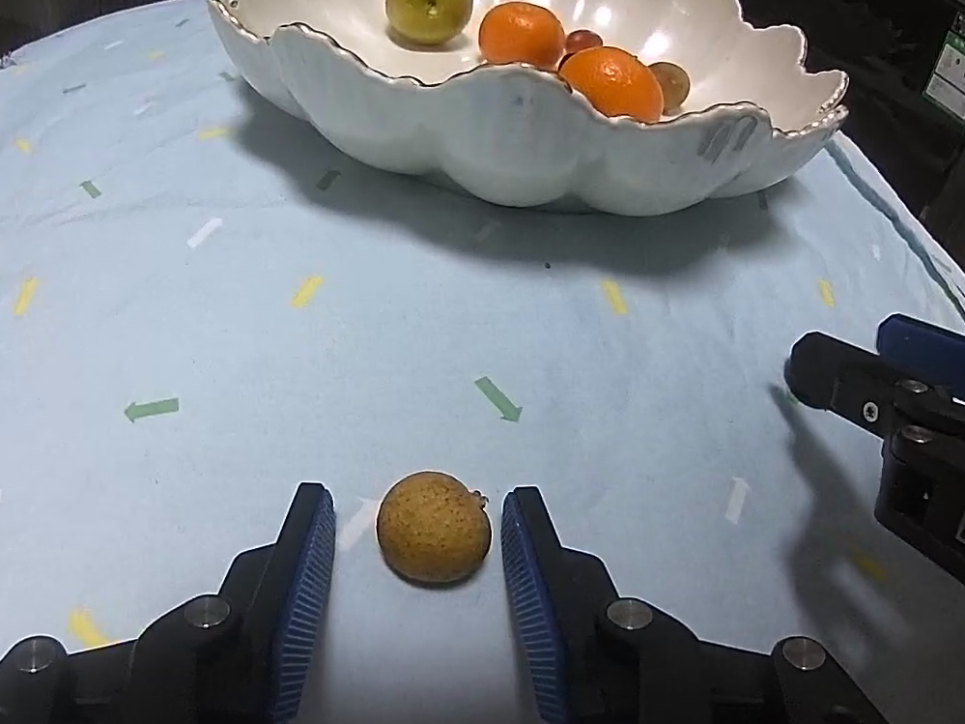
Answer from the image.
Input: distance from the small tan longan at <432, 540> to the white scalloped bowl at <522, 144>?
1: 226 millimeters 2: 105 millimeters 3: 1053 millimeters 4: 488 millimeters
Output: 2: 105 millimeters
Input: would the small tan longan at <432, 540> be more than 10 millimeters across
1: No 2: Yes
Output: 2: Yes
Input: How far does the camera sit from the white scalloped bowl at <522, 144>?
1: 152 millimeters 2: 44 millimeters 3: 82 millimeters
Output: 1: 152 millimeters
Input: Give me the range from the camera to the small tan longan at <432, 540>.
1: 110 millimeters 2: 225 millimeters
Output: 1: 110 millimeters
